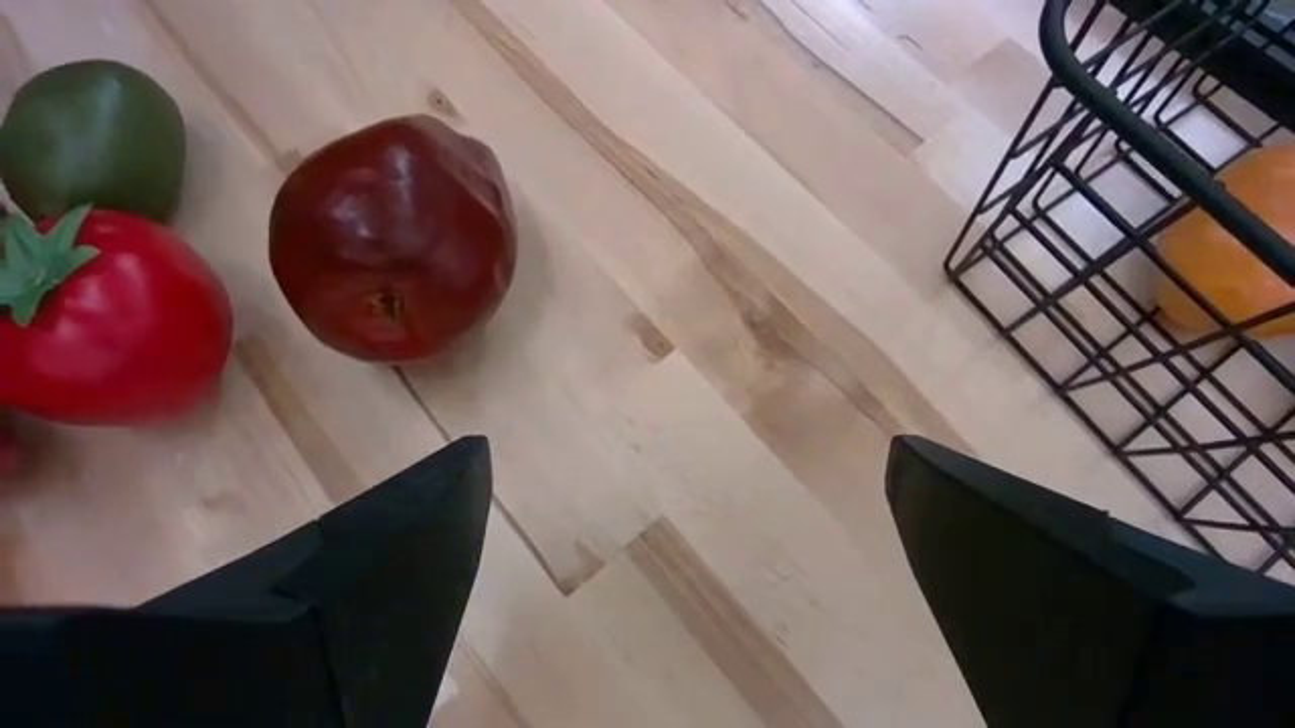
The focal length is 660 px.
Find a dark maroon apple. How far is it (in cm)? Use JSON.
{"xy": [391, 237], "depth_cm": 18.9}
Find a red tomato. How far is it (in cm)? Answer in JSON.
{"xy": [114, 312], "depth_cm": 19.1}
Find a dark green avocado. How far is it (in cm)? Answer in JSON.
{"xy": [94, 132], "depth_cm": 23.2}
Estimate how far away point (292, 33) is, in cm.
30.2
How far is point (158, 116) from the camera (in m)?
0.248
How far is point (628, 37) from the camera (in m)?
0.301
